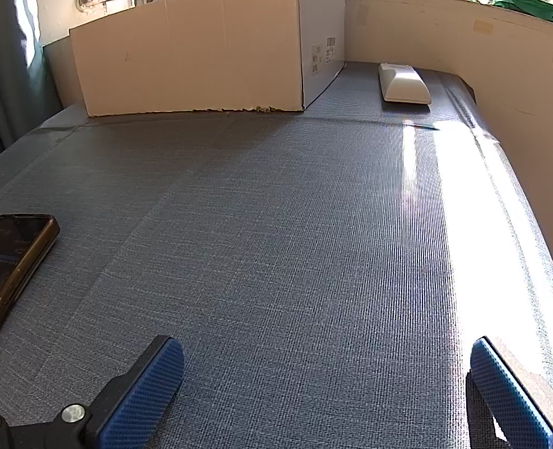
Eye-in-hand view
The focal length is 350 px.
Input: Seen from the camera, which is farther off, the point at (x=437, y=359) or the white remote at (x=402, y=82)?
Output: The white remote at (x=402, y=82) lies farther out.
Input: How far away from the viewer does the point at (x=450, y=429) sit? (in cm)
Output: 8.6 centimetres, roughly.
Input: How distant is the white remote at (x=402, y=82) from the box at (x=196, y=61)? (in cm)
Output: It's about 19.5 centimetres.
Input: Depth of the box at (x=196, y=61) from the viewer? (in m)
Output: It's roughly 0.292 metres from the lens.
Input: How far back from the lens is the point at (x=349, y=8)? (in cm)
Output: The camera is 42.6 centimetres from the point at (x=349, y=8).
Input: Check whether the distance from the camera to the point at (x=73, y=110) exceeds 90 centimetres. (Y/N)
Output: N
